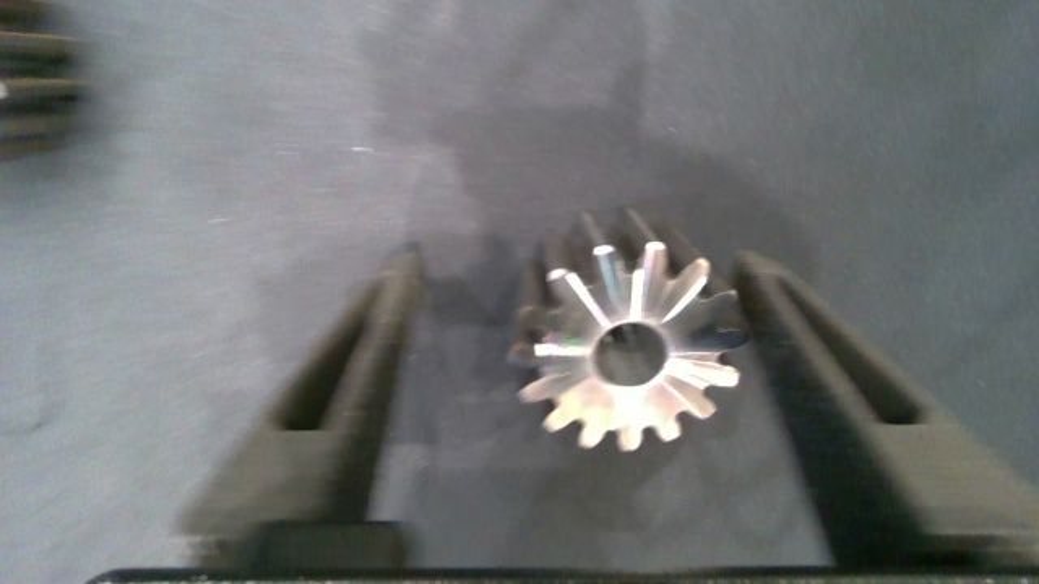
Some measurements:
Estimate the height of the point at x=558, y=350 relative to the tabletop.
34 mm

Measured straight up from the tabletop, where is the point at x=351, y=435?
66 mm

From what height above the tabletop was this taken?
127 mm

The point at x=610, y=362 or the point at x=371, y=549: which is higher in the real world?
the point at x=371, y=549

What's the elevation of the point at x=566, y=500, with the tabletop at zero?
0 mm

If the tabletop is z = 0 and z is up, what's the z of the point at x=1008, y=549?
84 mm

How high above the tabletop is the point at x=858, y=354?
51 mm

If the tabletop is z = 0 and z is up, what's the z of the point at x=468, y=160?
0 mm

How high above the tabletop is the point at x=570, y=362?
34 mm

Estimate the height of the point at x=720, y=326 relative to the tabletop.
33 mm

